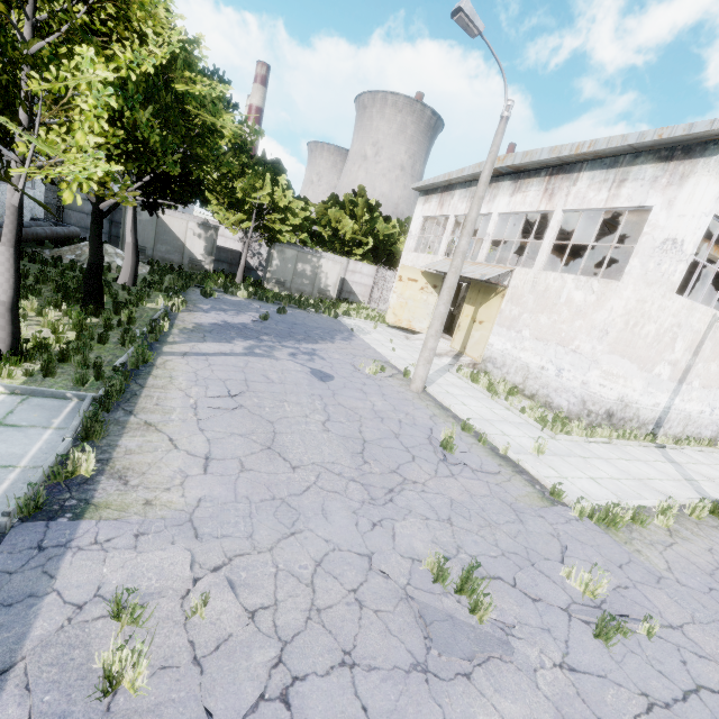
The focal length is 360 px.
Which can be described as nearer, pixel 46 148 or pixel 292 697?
pixel 292 697

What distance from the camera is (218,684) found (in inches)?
117

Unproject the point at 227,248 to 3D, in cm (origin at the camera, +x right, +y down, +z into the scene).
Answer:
(-1023, -858, 2786)

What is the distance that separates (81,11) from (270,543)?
8.60 metres

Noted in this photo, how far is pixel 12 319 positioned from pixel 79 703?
6929 mm

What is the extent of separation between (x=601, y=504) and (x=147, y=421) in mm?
8655

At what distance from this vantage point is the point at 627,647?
4441 millimetres

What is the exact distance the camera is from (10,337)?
6840 mm

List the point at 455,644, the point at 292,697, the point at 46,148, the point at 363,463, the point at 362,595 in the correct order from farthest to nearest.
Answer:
1. the point at 363,463
2. the point at 46,148
3. the point at 362,595
4. the point at 455,644
5. the point at 292,697

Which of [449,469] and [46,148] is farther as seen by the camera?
[449,469]

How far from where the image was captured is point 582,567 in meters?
5.10

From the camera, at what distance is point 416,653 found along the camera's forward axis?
3674mm

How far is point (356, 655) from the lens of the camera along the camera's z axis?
3496mm

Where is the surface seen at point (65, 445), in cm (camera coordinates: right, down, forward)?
(-408, 119, 499)

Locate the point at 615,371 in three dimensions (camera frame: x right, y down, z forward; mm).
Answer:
(8926, 412, 12555)

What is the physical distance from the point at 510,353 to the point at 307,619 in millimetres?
15525

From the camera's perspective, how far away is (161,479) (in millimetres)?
5066

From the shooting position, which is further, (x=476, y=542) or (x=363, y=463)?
(x=363, y=463)

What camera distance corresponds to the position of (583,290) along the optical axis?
14.1 metres

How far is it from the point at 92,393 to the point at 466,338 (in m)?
17.2

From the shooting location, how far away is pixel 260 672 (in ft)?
10.2

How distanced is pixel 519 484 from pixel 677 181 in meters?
11.6

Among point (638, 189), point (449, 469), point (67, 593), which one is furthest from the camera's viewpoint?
point (638, 189)
